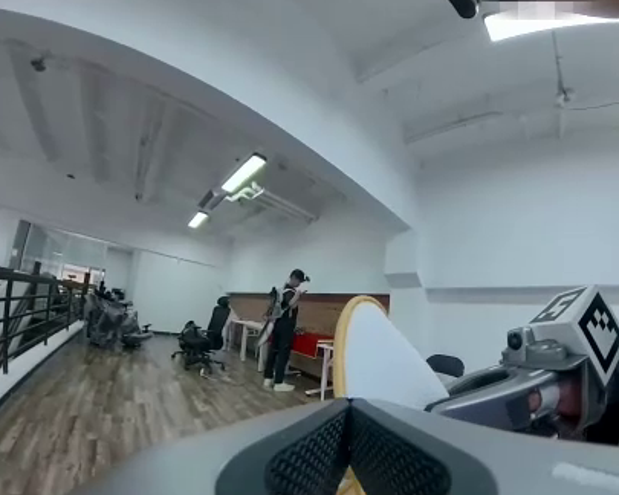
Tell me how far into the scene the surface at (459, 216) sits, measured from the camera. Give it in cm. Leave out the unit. 212.7
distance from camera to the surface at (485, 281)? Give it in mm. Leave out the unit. 1756
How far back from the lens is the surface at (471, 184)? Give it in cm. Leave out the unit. 211.1
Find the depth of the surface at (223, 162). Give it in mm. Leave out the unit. 3831
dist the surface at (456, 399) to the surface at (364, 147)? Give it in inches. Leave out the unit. 83.1
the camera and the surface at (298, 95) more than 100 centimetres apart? Yes.
